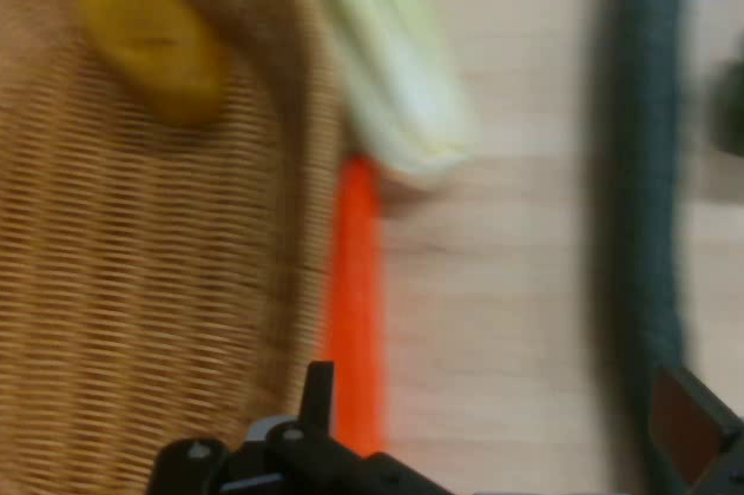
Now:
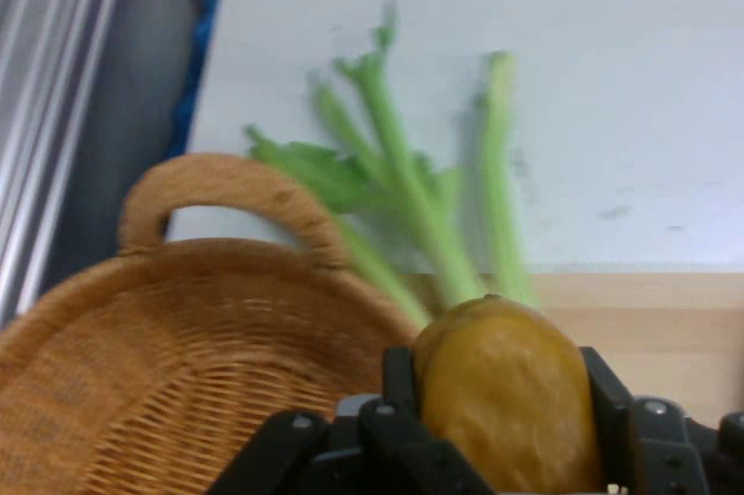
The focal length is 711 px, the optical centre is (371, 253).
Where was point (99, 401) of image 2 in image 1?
[15, 61]
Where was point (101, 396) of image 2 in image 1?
[17, 57]
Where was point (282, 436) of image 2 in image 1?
on the gripper
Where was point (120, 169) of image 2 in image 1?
out of view
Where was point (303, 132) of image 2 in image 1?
out of view
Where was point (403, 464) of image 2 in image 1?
on the gripper
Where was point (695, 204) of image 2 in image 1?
out of view
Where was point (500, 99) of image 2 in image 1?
out of view
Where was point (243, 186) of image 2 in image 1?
out of view
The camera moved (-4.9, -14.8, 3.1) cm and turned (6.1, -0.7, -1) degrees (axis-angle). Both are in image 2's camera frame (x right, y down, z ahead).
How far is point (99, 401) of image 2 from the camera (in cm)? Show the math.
Same point in image 1: (15, 61)
Lens distortion: small
Corrected for the turn = (15, 61) rotated by (-6.1, 0.7, 1) degrees = (36, 135)
Shift in y = 135 − 401 = -266 px
Pixels from centre = 135 − 253 = -118 px
Depth = (focal length × move down − pixels from centre × move ahead) / shift = (711 × (-14.8) − (-118) × 3.1) / (-266) = (-10522.8 − (-365.8)) / (-266) = -10157 / (-266) = 38.2 cm
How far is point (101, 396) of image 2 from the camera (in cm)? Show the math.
Same point in image 1: (17, 57)
Lens distortion: small
Corrected for the turn = (17, 57) rotated by (-6.1, 0.7, 1) degrees = (39, 131)
Shift in y = 131 − 396 = -265 px
Pixels from centre = 131 − 253 = -122 px
Depth = (focal length × move down − pixels from centre × move ahead) / shift = (711 × (-14.8) − (-122) × 3.1) / (-265) = (-10522.8 − (-378.2)) / (-265) = -10144.6 / (-265) = 38.3 cm
